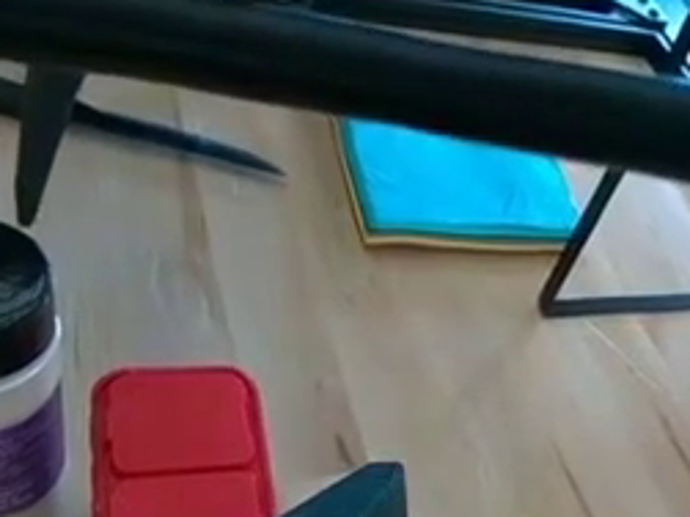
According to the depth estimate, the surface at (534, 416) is 16 inches from the camera.
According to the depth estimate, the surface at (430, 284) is 18 inches from the camera.
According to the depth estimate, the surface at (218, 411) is 11 inches from the camera.
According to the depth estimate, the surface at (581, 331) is 18 inches from the camera.
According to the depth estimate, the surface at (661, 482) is 15 inches from the camera.
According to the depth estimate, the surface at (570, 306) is 18 inches from the camera.
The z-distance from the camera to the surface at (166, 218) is 18 inches.
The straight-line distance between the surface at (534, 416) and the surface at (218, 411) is 7 inches.
